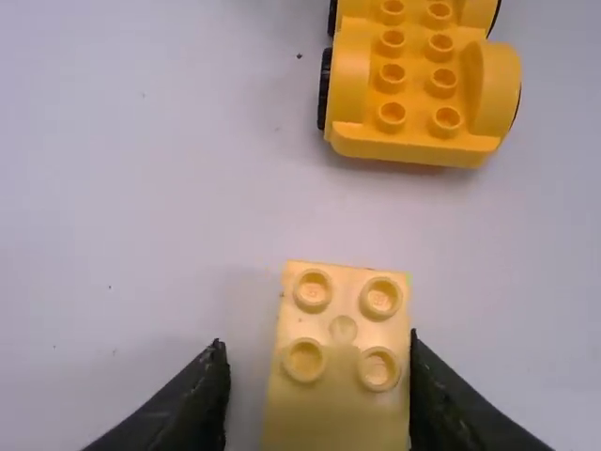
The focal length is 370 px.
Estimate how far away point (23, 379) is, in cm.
9.9
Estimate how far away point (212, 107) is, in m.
0.14
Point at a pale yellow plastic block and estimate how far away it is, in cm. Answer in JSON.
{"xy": [339, 380], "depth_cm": 8.2}
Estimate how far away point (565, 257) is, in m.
0.12
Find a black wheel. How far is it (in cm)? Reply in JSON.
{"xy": [326, 56], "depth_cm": 11.5}
